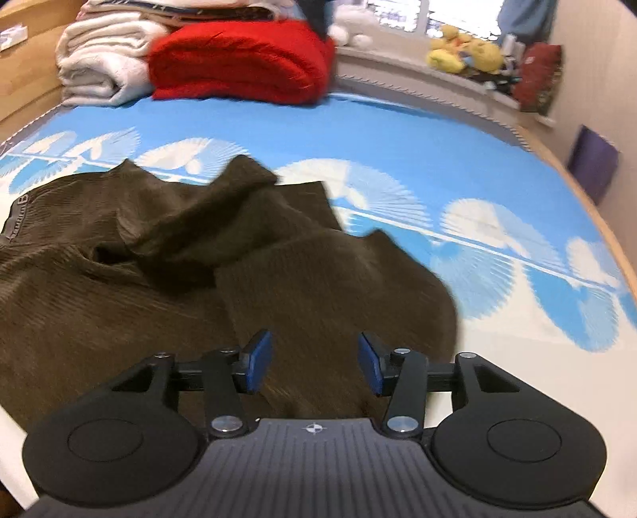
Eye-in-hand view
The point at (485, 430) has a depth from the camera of 0.050 meters.
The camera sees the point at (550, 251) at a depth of 0.432 meters.
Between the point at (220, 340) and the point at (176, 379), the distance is 0.184 meters.
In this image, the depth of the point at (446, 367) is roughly 0.087 meters.
